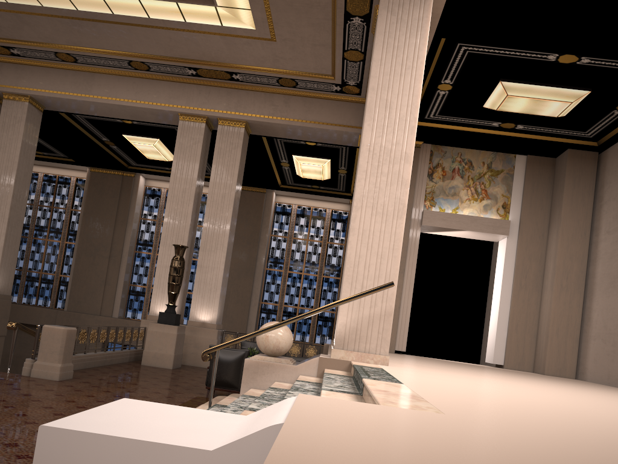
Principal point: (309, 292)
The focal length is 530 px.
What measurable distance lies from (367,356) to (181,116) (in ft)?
32.0

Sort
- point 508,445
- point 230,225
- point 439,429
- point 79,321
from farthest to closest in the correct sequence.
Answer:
point 79,321, point 230,225, point 439,429, point 508,445

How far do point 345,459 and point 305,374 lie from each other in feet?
17.6

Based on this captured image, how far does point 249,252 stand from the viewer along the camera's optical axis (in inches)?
798

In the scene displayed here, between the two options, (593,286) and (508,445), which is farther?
(593,286)

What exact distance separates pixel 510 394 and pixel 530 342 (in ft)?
29.8

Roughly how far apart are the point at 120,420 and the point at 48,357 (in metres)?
6.68

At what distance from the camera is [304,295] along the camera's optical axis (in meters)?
20.7

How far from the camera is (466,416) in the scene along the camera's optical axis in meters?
2.77

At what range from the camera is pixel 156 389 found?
8522 millimetres

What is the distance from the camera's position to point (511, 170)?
13420 millimetres

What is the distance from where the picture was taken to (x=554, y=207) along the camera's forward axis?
511 inches

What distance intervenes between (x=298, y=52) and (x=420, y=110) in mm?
3017

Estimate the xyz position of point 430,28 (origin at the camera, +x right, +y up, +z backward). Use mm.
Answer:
(1959, 4264, -8565)

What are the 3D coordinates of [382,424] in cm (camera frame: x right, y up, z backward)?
(30, -53, -215)

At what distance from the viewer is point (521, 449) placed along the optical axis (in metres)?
2.02

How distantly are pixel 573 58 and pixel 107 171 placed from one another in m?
17.0

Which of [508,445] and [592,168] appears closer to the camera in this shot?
[508,445]

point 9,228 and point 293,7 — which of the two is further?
point 9,228

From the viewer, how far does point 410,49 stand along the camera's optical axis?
23.2ft

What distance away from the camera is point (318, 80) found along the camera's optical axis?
42.0ft

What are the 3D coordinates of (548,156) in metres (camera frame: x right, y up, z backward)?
(5.97, 3.41, -13.26)

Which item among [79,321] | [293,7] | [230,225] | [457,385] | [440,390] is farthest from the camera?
[79,321]
